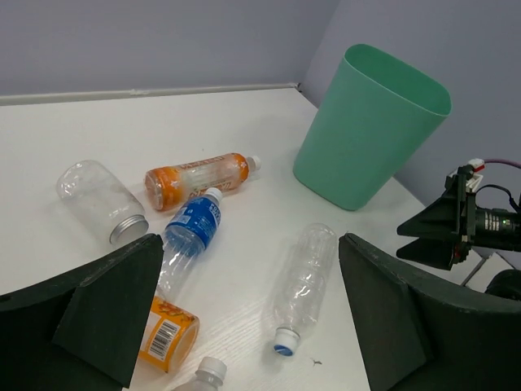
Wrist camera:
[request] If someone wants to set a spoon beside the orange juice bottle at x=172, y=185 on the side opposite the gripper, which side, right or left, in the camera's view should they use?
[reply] left
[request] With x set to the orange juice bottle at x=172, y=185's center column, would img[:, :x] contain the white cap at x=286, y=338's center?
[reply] no
